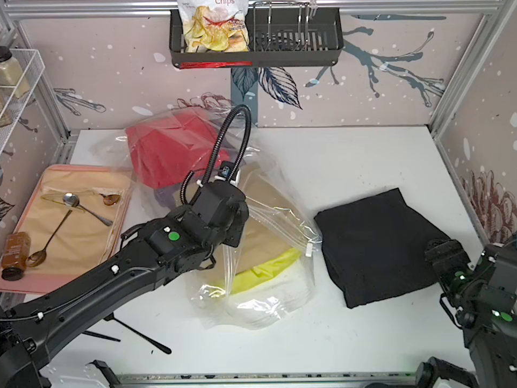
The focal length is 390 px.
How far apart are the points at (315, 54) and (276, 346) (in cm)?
67.1
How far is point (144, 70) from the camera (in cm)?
113.3
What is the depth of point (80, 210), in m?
1.042
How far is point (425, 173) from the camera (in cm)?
114.6
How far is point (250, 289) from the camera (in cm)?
89.5
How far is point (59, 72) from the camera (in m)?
1.114
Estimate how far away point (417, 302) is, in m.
0.869
